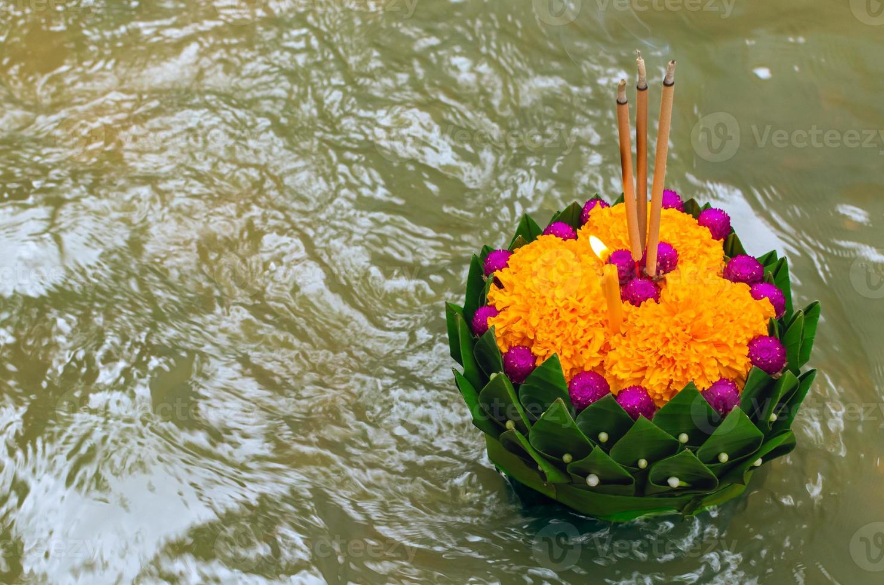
Taking depth into account, what's the distance between the banana leaf krathong located at [610, 430] and the krathong located at [633, 350]?
a) 2.3 cm b) 4.4 cm
Answer:
b
Find the depth of the burning incense stick located at [659, 169].
a) 35.8 cm b) 268.7 cm c) 137.2 cm d) 70.1 cm
Answer:
d
If you stretched a string from the burning incense stick located at [659, 169] straight to the yellow candle located at [613, 298], how long would it be?
a) 7.4 cm b) 2.4 cm c) 1.3 cm d) 4.2 cm
Answer:
a
